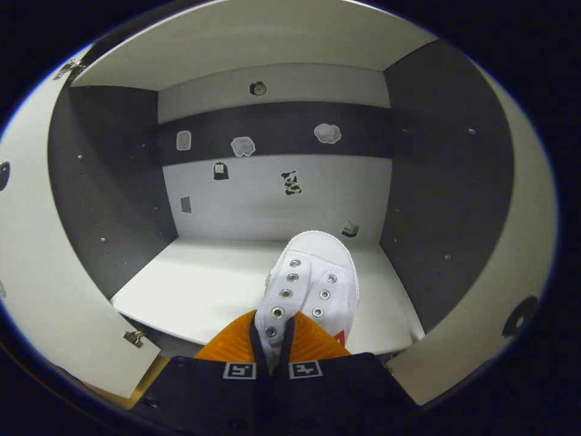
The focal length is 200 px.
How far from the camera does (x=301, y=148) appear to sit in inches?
13.96

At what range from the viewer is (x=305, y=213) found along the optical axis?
413 mm

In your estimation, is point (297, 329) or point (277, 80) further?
point (277, 80)

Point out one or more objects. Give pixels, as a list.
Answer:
- white lace-less shoe (313,281)

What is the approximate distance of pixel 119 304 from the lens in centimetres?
20.2

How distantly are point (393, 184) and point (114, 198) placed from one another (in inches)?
20.56

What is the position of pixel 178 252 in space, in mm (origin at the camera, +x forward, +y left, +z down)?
(385, 254, 89)

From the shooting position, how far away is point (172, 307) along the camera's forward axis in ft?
0.758

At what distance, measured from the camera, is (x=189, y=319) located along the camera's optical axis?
215 millimetres

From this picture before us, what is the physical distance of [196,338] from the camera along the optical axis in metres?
0.186

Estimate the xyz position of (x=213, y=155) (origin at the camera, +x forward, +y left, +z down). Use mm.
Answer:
(368, 158, -152)

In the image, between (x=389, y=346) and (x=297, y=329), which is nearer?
(x=297, y=329)

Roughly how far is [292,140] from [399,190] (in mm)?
226

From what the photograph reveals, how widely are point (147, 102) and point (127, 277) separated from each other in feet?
1.425

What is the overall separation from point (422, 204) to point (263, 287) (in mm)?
288

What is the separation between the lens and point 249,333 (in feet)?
0.318

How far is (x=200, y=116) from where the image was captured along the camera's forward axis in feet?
1.077

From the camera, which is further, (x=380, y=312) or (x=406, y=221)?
(x=406, y=221)
